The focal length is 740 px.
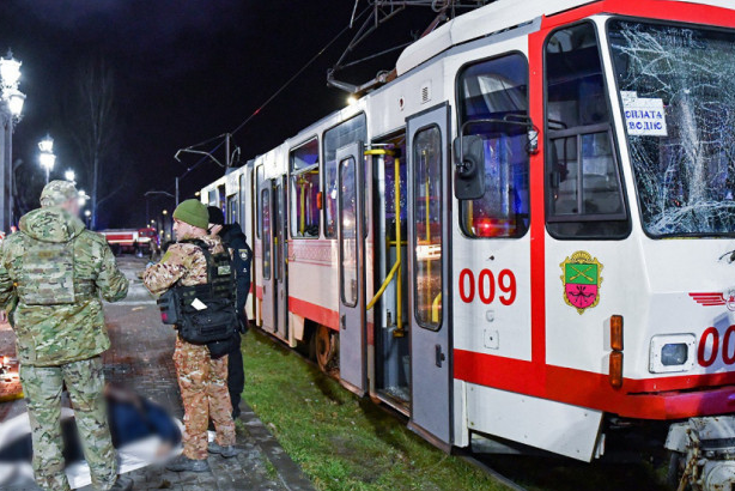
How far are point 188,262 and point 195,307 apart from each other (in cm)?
33

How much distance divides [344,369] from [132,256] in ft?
182

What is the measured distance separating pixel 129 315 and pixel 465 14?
12.3m

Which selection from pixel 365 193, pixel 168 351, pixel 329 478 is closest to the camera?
pixel 329 478

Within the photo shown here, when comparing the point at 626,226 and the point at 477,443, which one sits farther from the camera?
the point at 477,443

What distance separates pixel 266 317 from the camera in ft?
40.3

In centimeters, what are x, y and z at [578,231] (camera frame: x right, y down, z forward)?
(134, -9, 471)

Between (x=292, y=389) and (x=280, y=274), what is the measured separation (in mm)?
2729

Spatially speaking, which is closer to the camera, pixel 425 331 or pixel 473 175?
pixel 473 175

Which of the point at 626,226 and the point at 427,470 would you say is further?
the point at 427,470

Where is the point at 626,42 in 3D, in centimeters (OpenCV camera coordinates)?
(163, -127, 466)

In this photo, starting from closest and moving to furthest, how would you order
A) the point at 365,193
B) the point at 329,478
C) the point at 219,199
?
the point at 329,478 < the point at 365,193 < the point at 219,199

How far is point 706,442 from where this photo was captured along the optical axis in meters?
4.36

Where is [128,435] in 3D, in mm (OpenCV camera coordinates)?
(-2099, 1668, 6484)

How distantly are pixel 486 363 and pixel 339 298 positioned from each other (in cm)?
285

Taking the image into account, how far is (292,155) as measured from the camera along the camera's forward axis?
1026cm

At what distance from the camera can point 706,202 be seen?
15.3ft

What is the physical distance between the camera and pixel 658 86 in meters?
4.67

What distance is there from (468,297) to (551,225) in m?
0.90

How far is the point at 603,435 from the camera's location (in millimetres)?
4697

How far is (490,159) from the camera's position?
17.5 ft

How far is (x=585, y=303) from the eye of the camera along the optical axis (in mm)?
4636

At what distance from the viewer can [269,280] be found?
11908mm
